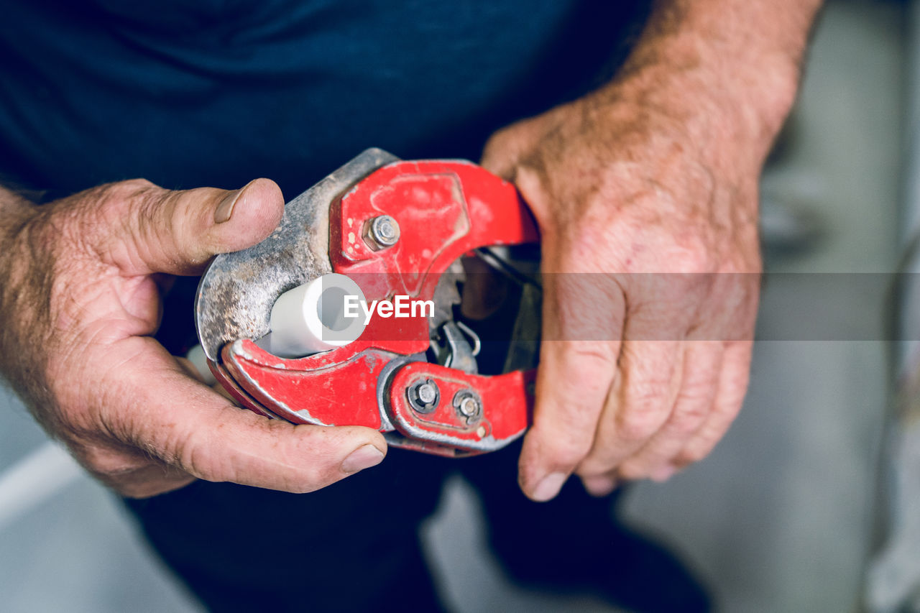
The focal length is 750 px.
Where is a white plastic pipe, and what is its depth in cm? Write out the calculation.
Position in the image: (315, 317)
Opposite edges: (263, 346), (361, 291)
Span in the image = √((361 - 263)² + (346 - 291)²) = 112 px
Physical span ≈ 3.2 cm
Depth = focal length × physical span / span in the image = 750 × 3.2 / 112 = 21.4 cm
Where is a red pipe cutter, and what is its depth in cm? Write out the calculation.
Position in the image: (385, 262)
Opposite edges: (198, 326), (537, 290)
Span in the image = √((537 - 198)² + (326 - 290)²) = 341 px
Physical span ≈ 10.6 cm
Depth = focal length × physical span / span in the image = 750 × 10.6 / 341 = 23.3 cm
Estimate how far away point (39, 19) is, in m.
0.274
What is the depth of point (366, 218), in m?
0.230
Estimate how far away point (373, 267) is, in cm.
22.9
